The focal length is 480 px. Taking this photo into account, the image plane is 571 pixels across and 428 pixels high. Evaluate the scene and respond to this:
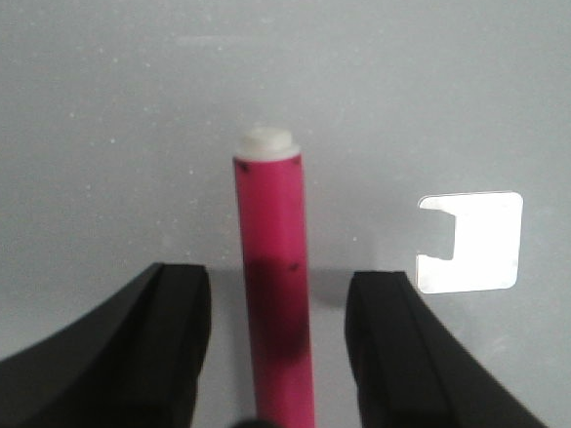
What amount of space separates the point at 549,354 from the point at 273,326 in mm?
80

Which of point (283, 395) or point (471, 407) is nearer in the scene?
point (471, 407)

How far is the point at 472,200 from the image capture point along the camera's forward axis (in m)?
0.122

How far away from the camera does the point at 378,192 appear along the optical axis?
12.0 cm

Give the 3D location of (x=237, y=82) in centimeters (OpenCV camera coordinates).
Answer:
(-1.1, -3.1, 11.1)

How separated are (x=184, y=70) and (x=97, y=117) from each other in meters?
0.024

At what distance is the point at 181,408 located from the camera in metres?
0.085

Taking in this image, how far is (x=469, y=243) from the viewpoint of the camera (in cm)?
12.5

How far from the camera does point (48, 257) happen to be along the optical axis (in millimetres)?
122

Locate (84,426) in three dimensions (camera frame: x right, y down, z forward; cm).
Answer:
(-2.9, 3.0, 7.0)

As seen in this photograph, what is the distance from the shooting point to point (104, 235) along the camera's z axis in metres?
0.121

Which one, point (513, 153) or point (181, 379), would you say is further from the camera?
point (513, 153)

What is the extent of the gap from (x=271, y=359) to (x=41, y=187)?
0.069 metres

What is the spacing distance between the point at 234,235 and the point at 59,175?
4.5cm

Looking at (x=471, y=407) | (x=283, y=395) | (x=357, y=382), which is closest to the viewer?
(x=471, y=407)

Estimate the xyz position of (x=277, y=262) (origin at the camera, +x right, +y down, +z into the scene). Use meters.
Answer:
(-0.002, 0.011, 0.107)

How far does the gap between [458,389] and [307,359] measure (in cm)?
5.1

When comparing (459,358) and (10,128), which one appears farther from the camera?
(10,128)

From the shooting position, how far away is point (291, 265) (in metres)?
0.108

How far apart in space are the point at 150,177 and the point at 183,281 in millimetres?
28

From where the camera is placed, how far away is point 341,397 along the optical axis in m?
0.137

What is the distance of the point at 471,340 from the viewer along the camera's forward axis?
0.437 ft

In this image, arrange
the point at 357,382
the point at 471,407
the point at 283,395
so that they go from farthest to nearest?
the point at 283,395
the point at 357,382
the point at 471,407
